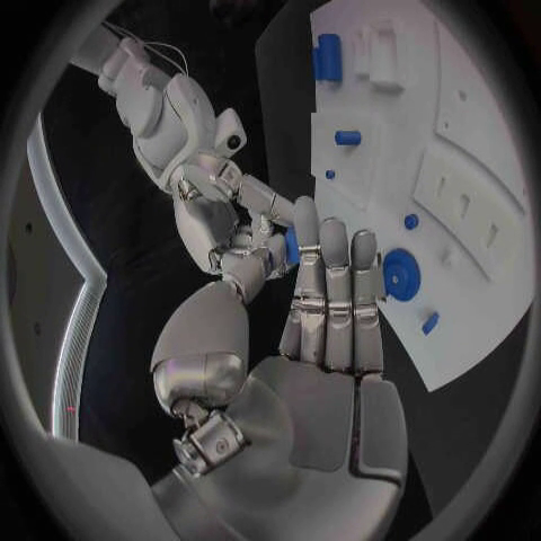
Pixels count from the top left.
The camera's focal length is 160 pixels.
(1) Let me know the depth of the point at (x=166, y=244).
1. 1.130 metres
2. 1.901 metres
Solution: 1. 1.130 metres
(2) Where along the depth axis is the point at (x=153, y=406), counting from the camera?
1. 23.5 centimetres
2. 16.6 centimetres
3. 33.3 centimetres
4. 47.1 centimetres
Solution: 4. 47.1 centimetres
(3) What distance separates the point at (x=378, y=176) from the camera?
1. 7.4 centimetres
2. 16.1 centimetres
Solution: 2. 16.1 centimetres
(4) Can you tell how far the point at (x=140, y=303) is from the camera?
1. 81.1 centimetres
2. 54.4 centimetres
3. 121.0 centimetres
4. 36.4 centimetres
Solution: 1. 81.1 centimetres
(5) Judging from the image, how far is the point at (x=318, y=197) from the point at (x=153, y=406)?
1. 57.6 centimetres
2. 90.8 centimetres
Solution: 2. 90.8 centimetres
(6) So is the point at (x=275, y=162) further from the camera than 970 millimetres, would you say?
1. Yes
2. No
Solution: 2. No
